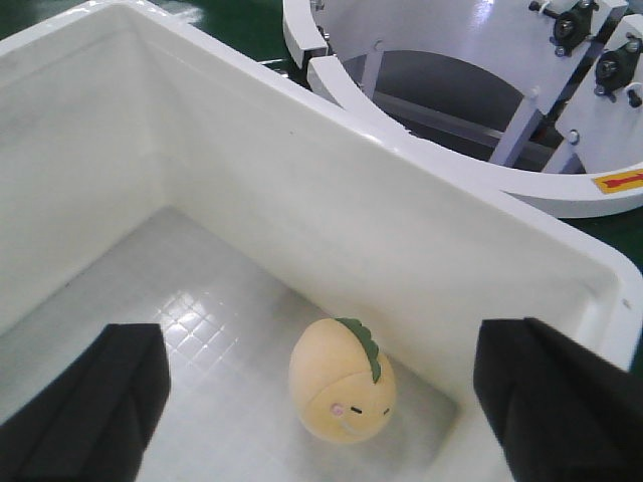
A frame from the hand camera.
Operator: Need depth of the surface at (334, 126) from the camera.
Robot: Roughly 26.7 centimeters from the viewpoint.
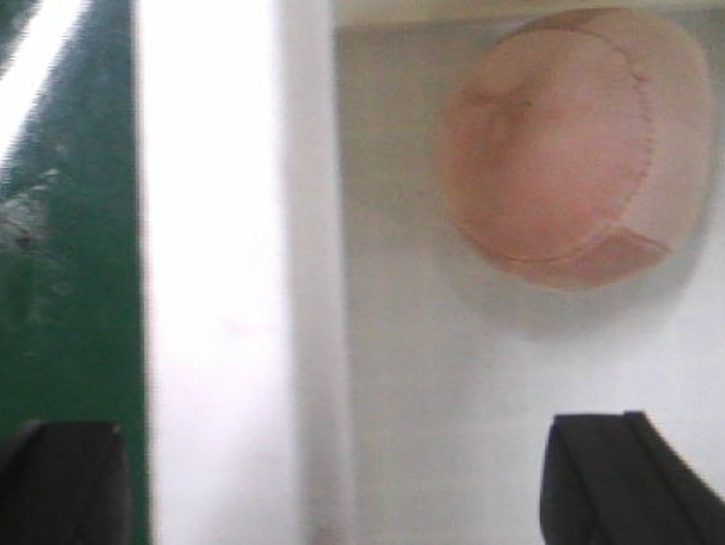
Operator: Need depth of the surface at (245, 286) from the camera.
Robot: Roughly 10.2 centimeters from the viewpoint.
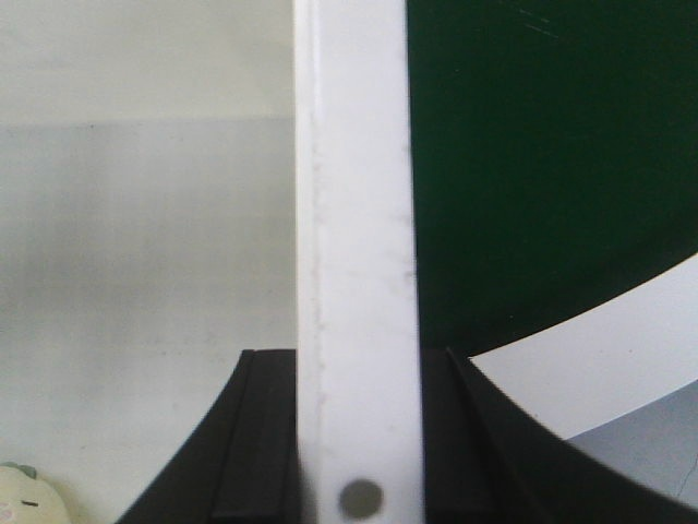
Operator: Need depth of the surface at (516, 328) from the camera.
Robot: Roughly 39.4 centimeters from the viewpoint.
